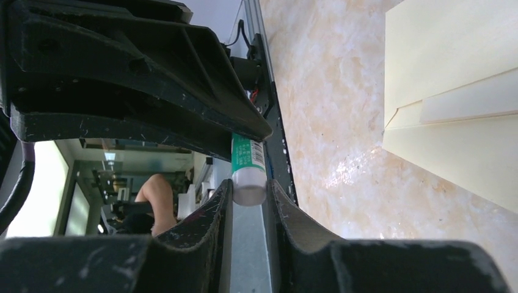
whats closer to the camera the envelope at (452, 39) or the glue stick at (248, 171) the glue stick
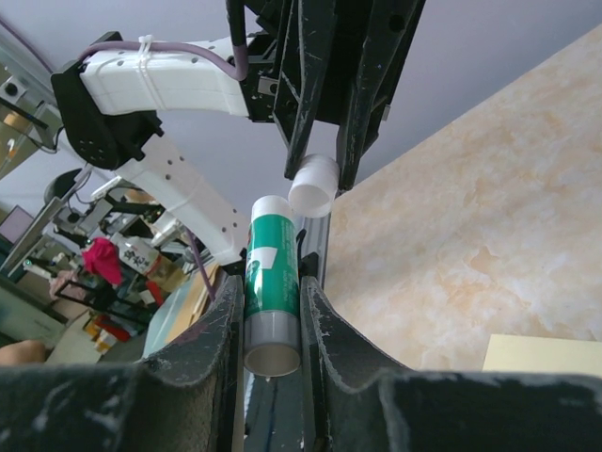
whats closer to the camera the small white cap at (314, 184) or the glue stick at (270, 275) the glue stick
